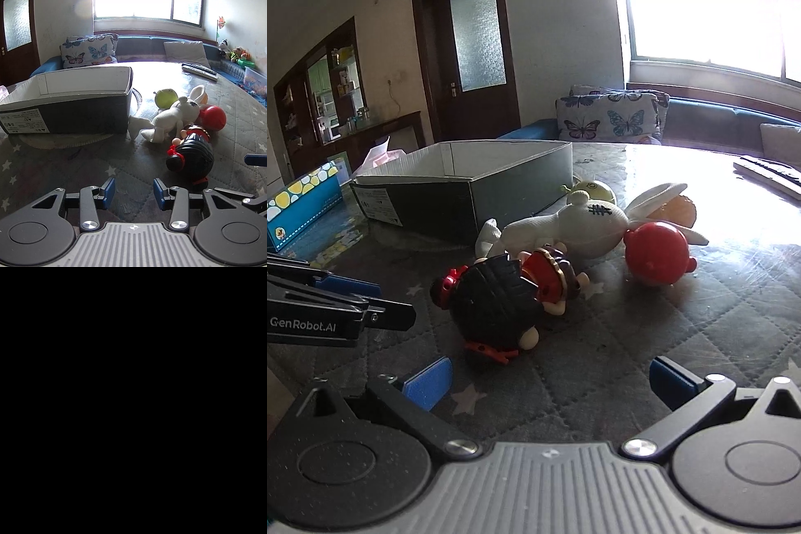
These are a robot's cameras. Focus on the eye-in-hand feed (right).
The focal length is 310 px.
Say the depth of the red round toy located at 657,253. (in inches) A rough figure will do. Reply in plain English.
=> The red round toy located at 657,253 sits about 8 in away.
Camera-to-white plush rabbit located at 575,226 range? (in inches) A rough figure will do. Reply in plain English.
=> Estimated at 9 in.
depth from camera for the open dark cardboard box located at 468,185
(in inches) A rough figure will do. Reply in plain English.
=> 11 in or so.
Report the depth value at point 468,86. (in inches) A rough figure will do. Reply in plain English.
=> I'd say 95 in.
Say how much deeper point 442,34 sits than point 703,155. (in inches) A rough figure will do. Reply in plain English.
=> Looks like 60 in.
What is the depth value of point 410,123? (in inches) A rough figure will do. Reply in plain English.
=> I'd say 93 in.
Need the farther of point 456,99 and point 492,272 from the camera. Reply in plain English.
=> The farther one is point 456,99.
